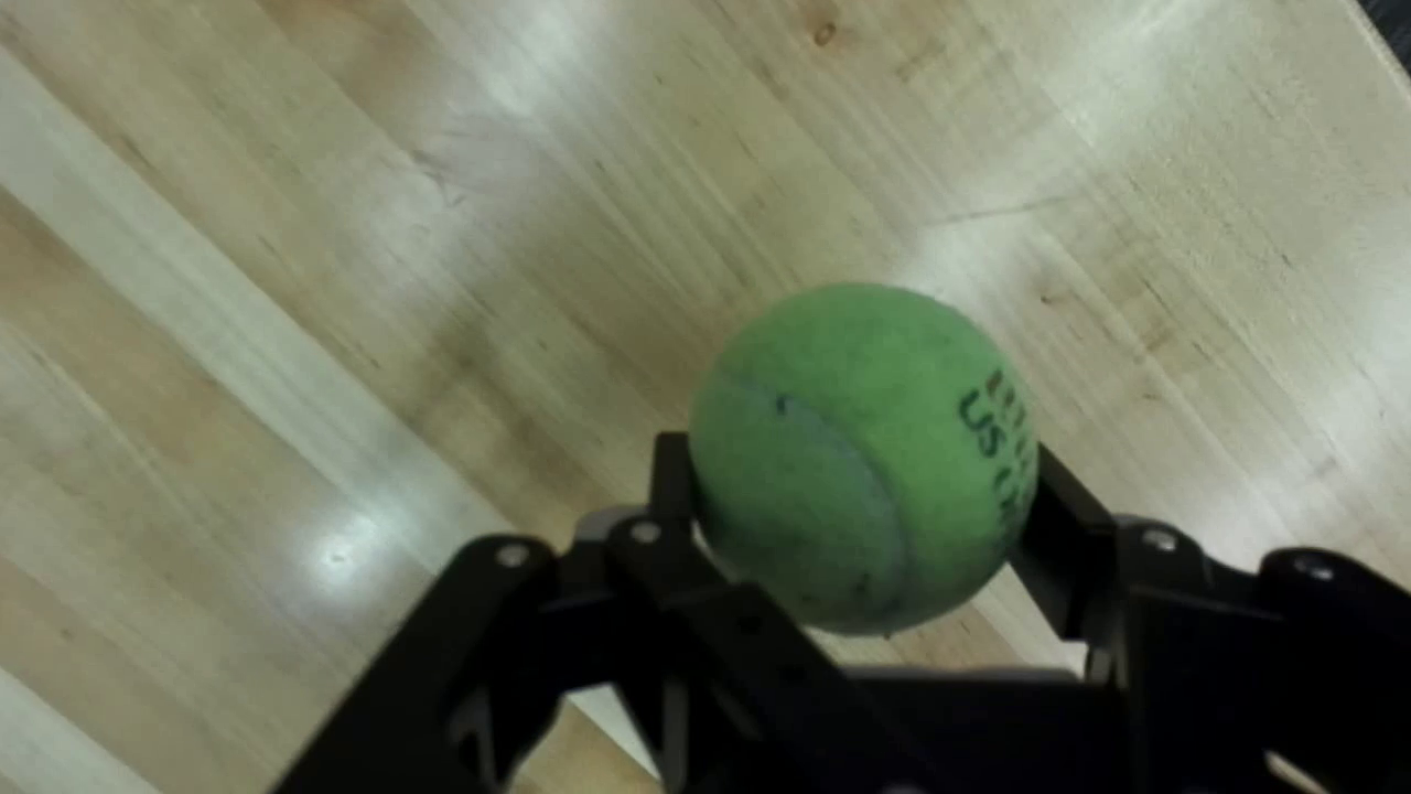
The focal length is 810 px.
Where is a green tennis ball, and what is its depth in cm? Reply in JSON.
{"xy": [860, 451], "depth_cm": 12.1}
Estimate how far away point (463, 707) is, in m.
0.086
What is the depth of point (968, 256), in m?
0.220
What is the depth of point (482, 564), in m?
0.110
